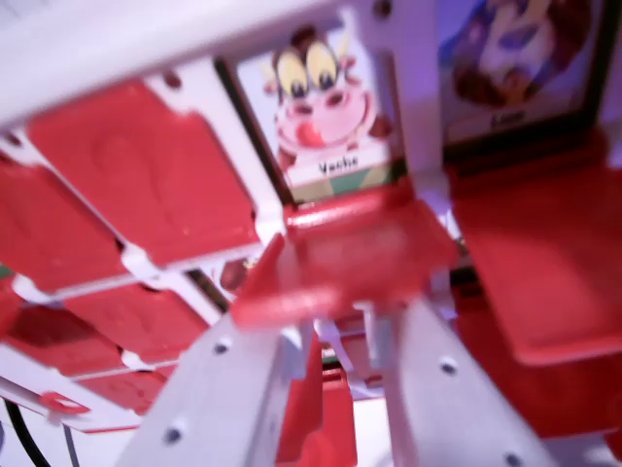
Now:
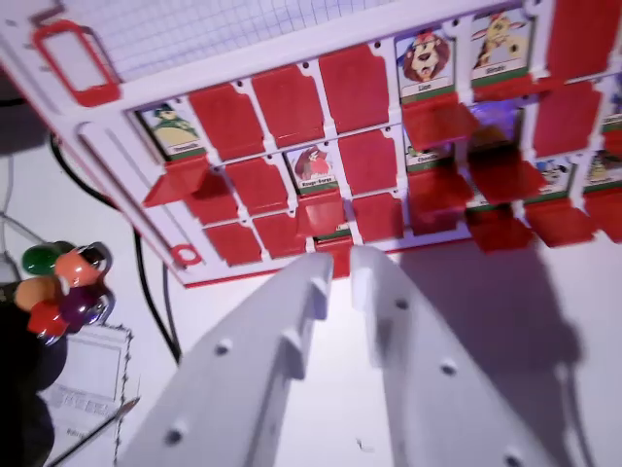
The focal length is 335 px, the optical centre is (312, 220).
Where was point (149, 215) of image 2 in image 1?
out of view
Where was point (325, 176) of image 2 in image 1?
hidden
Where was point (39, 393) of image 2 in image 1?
out of view
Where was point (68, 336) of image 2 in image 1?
out of view
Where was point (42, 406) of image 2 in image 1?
out of view
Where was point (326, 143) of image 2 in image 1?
hidden
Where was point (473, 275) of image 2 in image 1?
hidden
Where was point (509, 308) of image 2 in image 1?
out of view
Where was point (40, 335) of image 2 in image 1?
out of view
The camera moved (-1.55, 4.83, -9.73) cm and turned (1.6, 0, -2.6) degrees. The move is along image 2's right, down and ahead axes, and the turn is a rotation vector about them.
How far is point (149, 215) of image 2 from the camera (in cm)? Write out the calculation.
Match in image 1: out of view, so can't triangulate
Estimated depth ≈ 20.4 cm
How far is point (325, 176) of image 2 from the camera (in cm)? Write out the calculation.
Match in image 1: hidden, so can't triangulate
Estimated depth ≈ 18.8 cm
